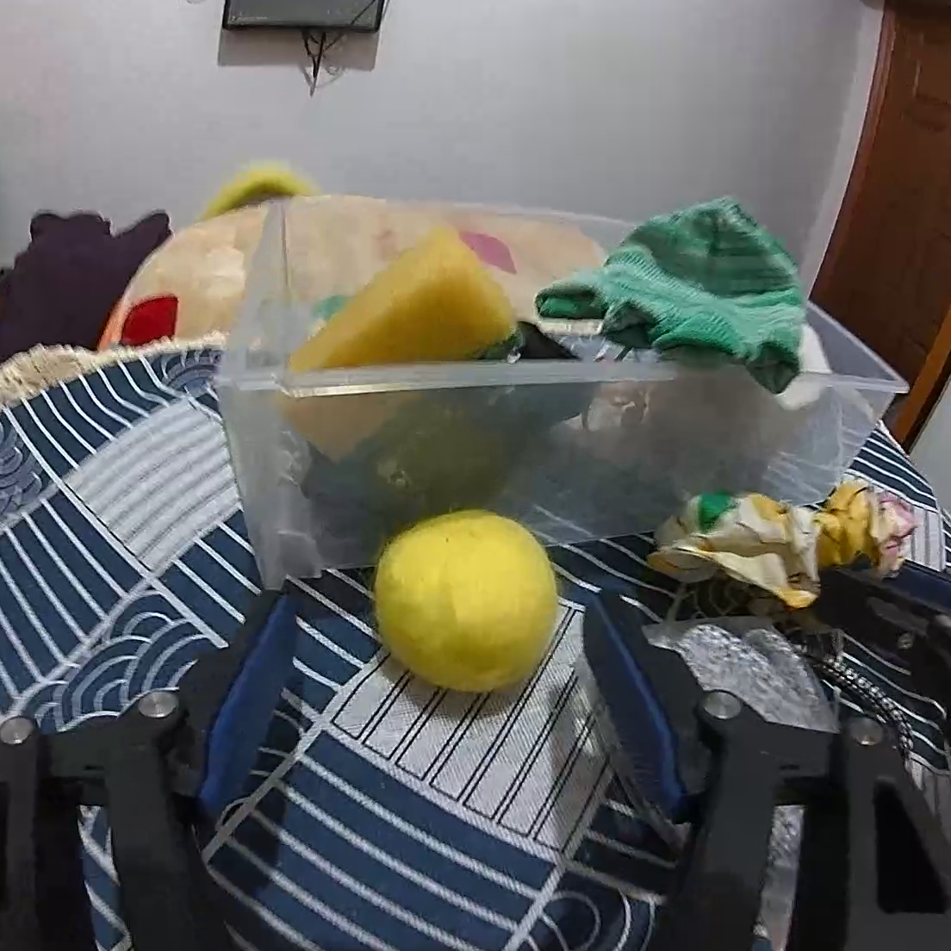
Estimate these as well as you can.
A gripper closing on the yellow felt ball seen at x=463, y=586 needs an opening of about 4.5 centimeters.
distance from the green knit glove seen at x=697, y=282 to the yellow felt ball seen at x=463, y=586 is roughly 12.1 centimeters
Of the pair the yellow felt ball seen at x=463, y=586 and the green knit glove seen at x=697, y=282, the one farther out is the green knit glove.
